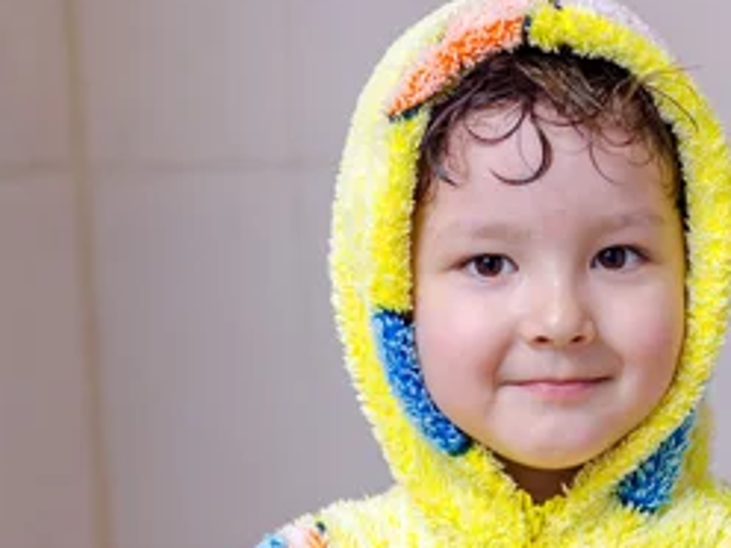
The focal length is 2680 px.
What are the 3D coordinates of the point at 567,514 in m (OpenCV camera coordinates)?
(0.07, 0.09, 0.98)

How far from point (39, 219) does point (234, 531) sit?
299 mm

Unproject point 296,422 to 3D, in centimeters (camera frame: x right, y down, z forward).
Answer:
(-5, 12, 212)

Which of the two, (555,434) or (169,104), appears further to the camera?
(169,104)

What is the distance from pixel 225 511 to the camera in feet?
7.09

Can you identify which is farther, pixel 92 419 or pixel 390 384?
pixel 92 419

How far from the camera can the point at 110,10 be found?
7.20ft

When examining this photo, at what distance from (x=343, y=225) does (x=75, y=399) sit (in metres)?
1.25

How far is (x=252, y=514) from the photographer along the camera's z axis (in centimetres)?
214

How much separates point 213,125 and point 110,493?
0.33 metres

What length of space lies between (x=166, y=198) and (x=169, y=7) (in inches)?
6.0

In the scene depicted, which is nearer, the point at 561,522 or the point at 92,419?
the point at 561,522

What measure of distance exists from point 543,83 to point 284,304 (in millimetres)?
1172

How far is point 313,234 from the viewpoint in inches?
81.8

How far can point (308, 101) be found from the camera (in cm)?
207

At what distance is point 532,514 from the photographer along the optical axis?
977 millimetres

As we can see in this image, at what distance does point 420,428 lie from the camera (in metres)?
0.98

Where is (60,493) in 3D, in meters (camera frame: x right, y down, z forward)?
(-0.25, 0.18, 2.21)

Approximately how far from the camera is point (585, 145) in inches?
37.2

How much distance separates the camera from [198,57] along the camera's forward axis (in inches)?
84.2

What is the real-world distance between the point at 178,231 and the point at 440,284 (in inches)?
48.0
